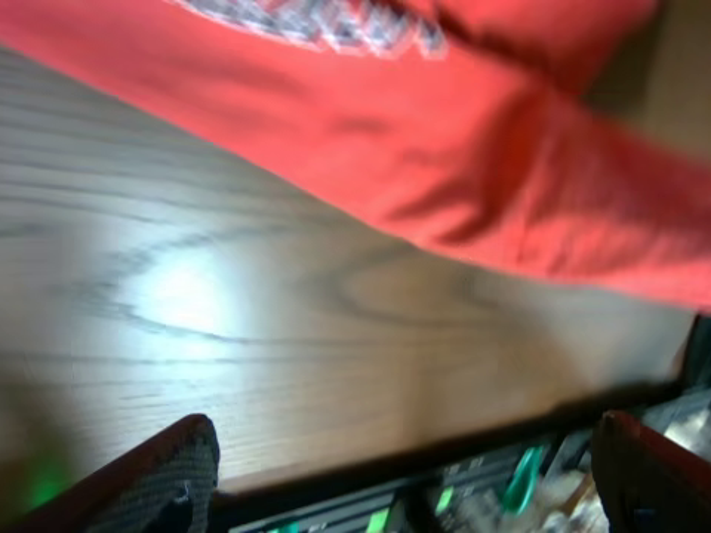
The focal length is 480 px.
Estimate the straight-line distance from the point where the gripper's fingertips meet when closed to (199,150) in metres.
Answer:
0.16

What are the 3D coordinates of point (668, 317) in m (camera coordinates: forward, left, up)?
(0.457, -0.319, -0.052)

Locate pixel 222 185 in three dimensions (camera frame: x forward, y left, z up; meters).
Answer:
(0.222, 0.058, 0.036)

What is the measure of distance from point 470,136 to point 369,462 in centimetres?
25.8

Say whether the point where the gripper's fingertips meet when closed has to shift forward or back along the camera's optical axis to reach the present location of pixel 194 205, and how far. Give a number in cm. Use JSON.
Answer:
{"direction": "forward", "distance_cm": 12.7}

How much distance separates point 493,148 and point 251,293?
0.14m

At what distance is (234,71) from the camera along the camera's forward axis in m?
0.20

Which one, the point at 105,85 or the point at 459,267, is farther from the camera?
the point at 459,267

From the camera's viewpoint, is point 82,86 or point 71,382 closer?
point 82,86

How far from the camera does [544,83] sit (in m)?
0.24

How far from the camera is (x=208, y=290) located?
24.5cm

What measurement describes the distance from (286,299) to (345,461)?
160mm

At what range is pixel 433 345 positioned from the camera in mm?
333

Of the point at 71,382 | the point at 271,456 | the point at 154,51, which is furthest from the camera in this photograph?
the point at 271,456

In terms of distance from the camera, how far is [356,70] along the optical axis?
0.21m

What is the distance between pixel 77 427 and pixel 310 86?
203 mm

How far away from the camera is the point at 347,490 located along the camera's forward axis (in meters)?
0.35

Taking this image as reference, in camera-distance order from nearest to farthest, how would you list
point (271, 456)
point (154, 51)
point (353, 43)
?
point (154, 51), point (353, 43), point (271, 456)

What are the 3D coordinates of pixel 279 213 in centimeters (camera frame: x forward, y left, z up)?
(23.9, 3.6, 2.5)

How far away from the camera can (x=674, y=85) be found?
0.30 m

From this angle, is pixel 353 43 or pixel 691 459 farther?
pixel 353 43

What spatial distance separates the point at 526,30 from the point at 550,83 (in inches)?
1.25

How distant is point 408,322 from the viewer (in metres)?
0.31

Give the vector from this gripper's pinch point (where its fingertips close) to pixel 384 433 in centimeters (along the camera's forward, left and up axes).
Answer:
(26.5, -1.3, -9.1)

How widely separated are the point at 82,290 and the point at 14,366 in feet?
0.15

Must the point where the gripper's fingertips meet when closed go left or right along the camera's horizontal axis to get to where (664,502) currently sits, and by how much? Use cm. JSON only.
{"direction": "right", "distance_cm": 3.7}

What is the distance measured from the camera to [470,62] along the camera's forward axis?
225mm
